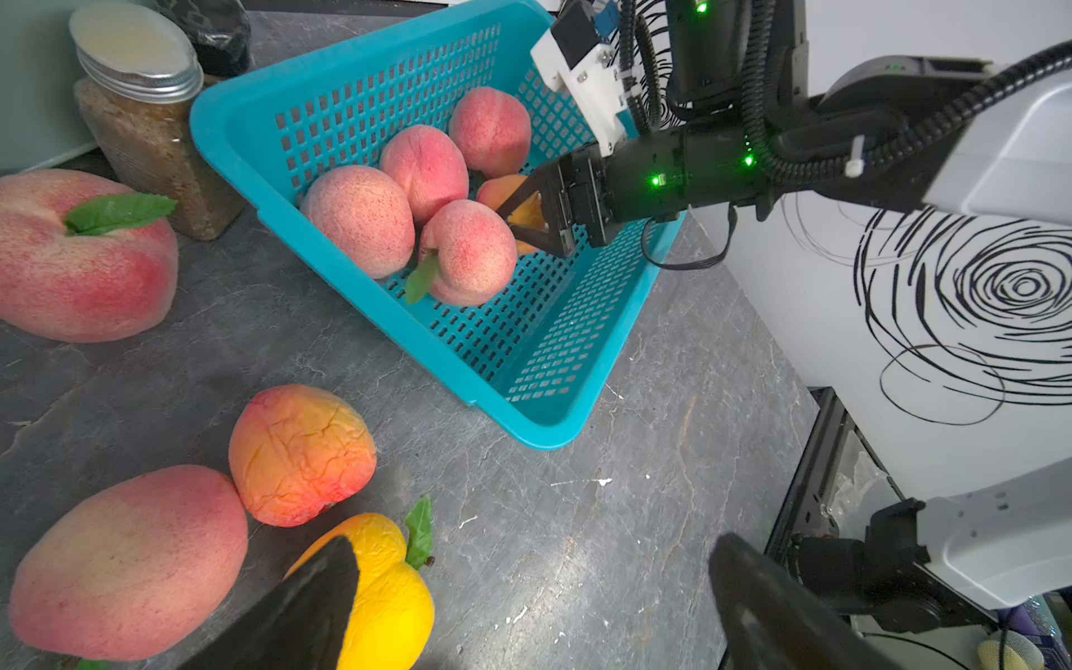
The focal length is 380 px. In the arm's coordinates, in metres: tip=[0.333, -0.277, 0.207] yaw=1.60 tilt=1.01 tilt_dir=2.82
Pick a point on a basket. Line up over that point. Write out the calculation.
Basket: pixel (358, 46)
Where the gripper would land: (407, 540)
Error right in the picture ≈ -0.082 m
Error up in the picture ≈ 0.276 m
Picture right, in the arm's axes = (cos(yaw), sin(yaw)) = (cos(1.60), sin(1.60)) = (-0.029, 1.000)
Picture up, in the arm's axes = (-sin(yaw), cos(yaw)) = (-1.000, -0.029)
Move = error right × picture right + error up × picture up = -0.082 × (-0.029, 1.000) + 0.276 × (-1.000, -0.029) = (-0.274, -0.090) m
Goal = tip + move = (0.333, -0.277) + (-0.274, -0.090) = (0.059, -0.367) m
Length of the move = √((-0.274)² + (-0.090)²) = 0.288 m
Already lined up (within 0.02 m)? 0.288 ≥ 0.02, so no
